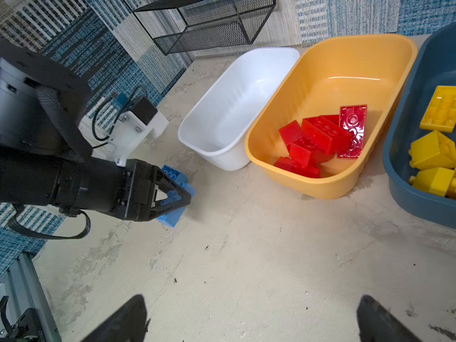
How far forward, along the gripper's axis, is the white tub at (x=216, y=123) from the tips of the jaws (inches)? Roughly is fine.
Roughly 16 in ahead of the tips.
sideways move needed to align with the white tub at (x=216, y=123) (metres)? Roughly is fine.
Maybe 0.07 m left.
